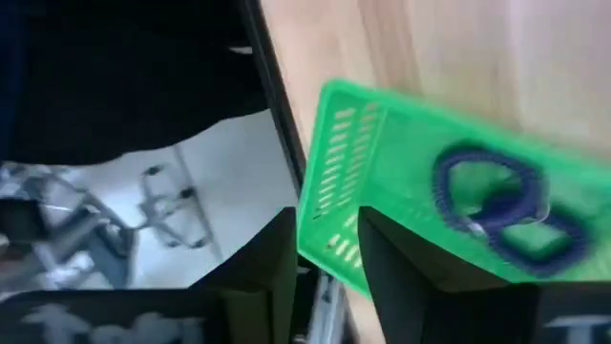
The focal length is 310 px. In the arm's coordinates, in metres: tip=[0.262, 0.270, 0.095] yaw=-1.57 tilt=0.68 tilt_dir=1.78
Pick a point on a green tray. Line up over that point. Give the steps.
Green tray: at (383, 134)
Where the gripper would land: (429, 141)
Gap right in the picture ≈ -0.028 m
Gap up in the picture ≈ -0.002 m
Picture right, in the arm's axes = (cos(yaw), sin(yaw)) = (cos(-1.57), sin(-1.57)) = (0.001, -1.000)
Picture up, in the arm's axes = (-sin(yaw), cos(yaw)) = (1.000, 0.001)
Move = gap right · picture right + gap up · picture up = -0.028 · (0.001, -1.000) + (-0.002) · (1.000, 0.001) = (-0.002, 0.028) m
Target = tip + move = (0.262, 0.270) + (-0.002, 0.028) = (0.260, 0.298) m
Distance to move = √((-0.002)² + 0.028²) = 0.028 m
Lined up before moving (within 0.02 m)? 0.028 ≥ 0.02, so no
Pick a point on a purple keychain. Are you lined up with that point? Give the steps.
Purple keychain: at (510, 206)
Where the gripper would land: (429, 141)
Gap right in the picture ≈ 0.047 m
Gap up in the picture ≈ -0.016 m
Picture right, in the arm's axes = (cos(yaw), sin(yaw)) = (cos(-1.57), sin(-1.57)) = (0.001, -1.000)
Picture up, in the arm's axes = (-sin(yaw), cos(yaw)) = (1.000, 0.001)
Move = gap right · picture right + gap up · picture up = 0.047 · (0.001, -1.000) + (-0.016) · (1.000, 0.001) = (-0.016, -0.047) m
Target = tip + move = (0.262, 0.270) + (-0.016, -0.047) = (0.246, 0.223) m
Distance to move = √((-0.016)² + (-0.047)²) = 0.050 m
Lined up (within 0.02 m)? 0.050 ≥ 0.02, so no
